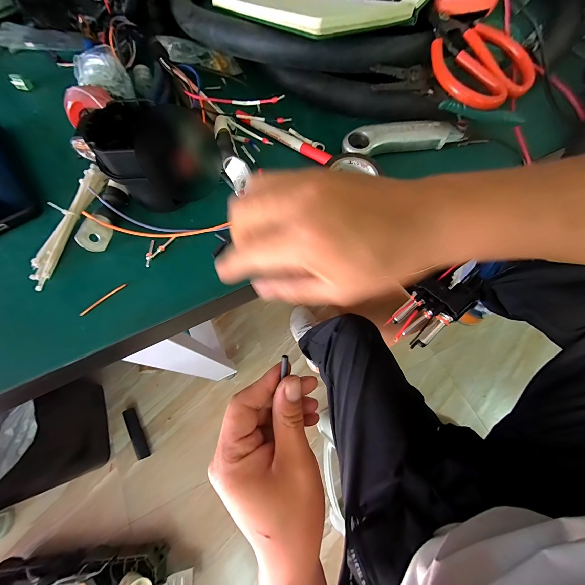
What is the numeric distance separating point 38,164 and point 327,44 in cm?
35.1

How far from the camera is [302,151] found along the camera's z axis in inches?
11.80

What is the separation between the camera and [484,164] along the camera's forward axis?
31.6 centimetres

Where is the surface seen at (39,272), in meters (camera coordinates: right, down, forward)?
(-0.233, -0.018, 0.241)

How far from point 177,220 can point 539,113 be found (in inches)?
18.05

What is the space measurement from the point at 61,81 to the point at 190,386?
90.4 cm

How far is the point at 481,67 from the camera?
0.937ft

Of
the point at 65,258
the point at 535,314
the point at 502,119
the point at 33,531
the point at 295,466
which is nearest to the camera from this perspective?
the point at 295,466

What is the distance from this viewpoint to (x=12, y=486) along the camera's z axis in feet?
2.153

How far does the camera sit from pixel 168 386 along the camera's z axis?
0.981 m

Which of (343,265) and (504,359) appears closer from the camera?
(343,265)

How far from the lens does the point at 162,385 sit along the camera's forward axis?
980 mm

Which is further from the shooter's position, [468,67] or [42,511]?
[42,511]

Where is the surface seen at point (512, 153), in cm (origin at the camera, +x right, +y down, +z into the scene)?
(25.4, -16.0, 30.2)

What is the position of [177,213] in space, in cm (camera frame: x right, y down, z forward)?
(-11.7, -8.0, 26.6)

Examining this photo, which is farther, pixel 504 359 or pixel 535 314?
pixel 504 359

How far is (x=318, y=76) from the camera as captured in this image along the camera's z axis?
310 mm

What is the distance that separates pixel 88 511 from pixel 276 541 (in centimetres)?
113.6

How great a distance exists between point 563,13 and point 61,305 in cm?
74.4

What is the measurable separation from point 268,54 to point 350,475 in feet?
1.909

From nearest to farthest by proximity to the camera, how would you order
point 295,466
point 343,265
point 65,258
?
point 343,265
point 295,466
point 65,258

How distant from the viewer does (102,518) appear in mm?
869

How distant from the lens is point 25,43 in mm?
377
